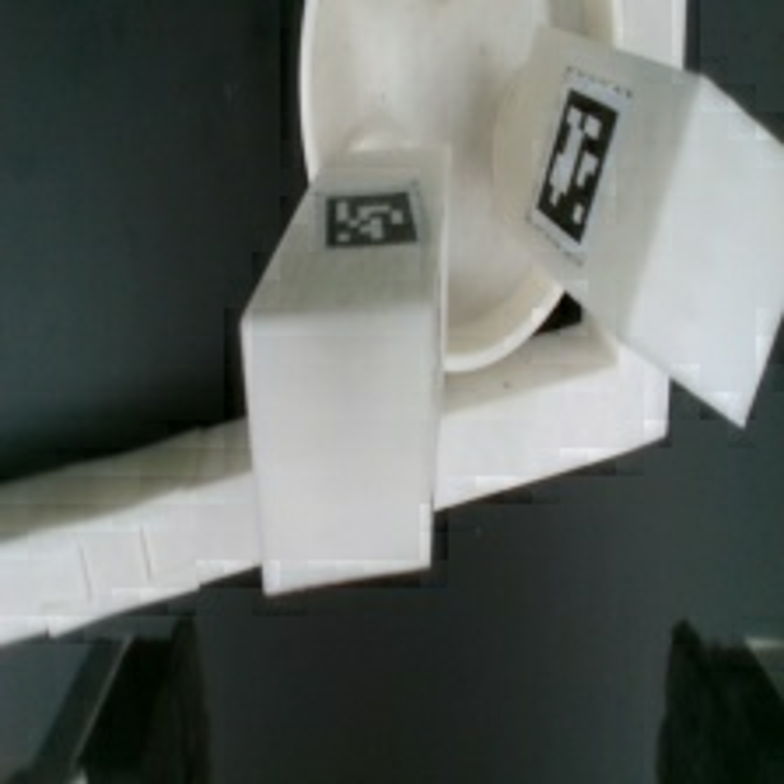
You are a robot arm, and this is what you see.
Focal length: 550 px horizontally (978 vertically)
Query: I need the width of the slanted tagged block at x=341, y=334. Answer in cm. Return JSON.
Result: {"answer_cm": 3.6}
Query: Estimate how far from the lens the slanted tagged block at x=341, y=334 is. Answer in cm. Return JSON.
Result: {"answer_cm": 10.1}
